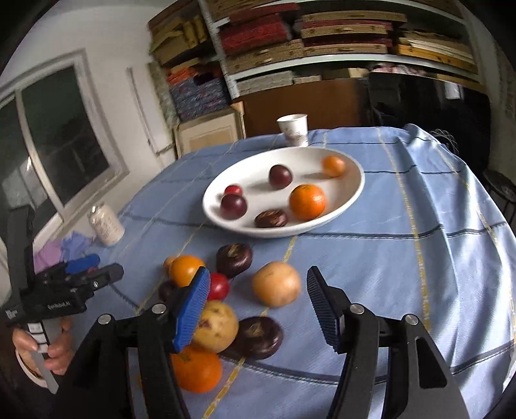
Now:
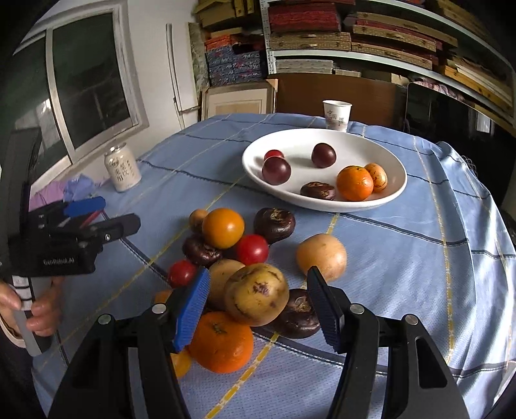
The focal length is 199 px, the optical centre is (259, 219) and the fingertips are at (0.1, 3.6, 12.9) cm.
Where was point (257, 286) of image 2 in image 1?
[201, 322]
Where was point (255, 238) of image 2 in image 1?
[216, 276]
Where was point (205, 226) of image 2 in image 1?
[171, 273]
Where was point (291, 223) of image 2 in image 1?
[247, 255]
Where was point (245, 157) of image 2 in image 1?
[205, 198]
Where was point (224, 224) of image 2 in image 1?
[185, 269]
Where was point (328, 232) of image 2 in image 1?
[285, 256]
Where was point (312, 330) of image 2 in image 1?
[265, 352]
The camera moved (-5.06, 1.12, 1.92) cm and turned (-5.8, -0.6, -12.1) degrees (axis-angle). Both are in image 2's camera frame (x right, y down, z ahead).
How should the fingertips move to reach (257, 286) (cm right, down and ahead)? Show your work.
Same point in image 1: (201, 322)
Lens distortion: too large to triangulate
Estimated depth ≈ 11.0 cm
Right of the camera = (x - centre x) · depth / focal length = (257 - 259) · 11.0 / 199 = -0.1 cm
Down from the camera = (y - centre y) · depth / focal length = (286 - 219) · 11.0 / 199 = 3.7 cm
Offset = (right, down, depth) - fingertips = (-0.1, 3.7, 11.0) - (0.1, 3.6, 12.9) = (-0.2, 0.1, -1.9) cm
Between the fingers? yes
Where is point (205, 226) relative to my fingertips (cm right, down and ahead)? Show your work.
Same point in image 1: (171, 273)
Lens distortion: too large to triangulate
Estimated depth ≈ 17.6 cm
Right of the camera ≈ -5.0 cm
Down from the camera ≈ 0.6 cm
Offset = (right, down, depth) - fingertips = (-5.0, 0.6, 17.6) - (0.1, 3.6, 12.9) = (-5.1, -3.0, 4.7) cm
Between the fingers? no
